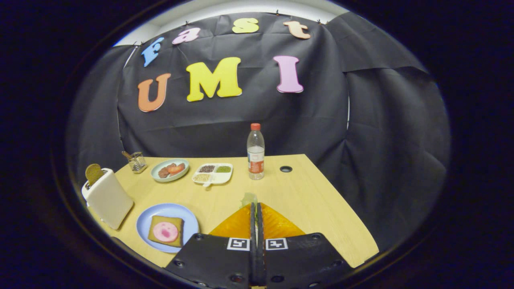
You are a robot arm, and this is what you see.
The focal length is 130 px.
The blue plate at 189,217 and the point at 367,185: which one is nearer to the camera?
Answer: Going with the blue plate at 189,217.
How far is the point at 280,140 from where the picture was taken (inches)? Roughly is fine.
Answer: It's 32 inches away.
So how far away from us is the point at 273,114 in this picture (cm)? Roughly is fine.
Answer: The depth is 75 centimeters.
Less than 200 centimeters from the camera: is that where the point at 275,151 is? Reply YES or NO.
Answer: YES
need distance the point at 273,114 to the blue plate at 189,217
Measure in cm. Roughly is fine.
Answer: About 72 centimeters, straight-line.
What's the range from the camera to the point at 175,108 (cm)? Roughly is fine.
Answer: Estimated at 67 centimeters.
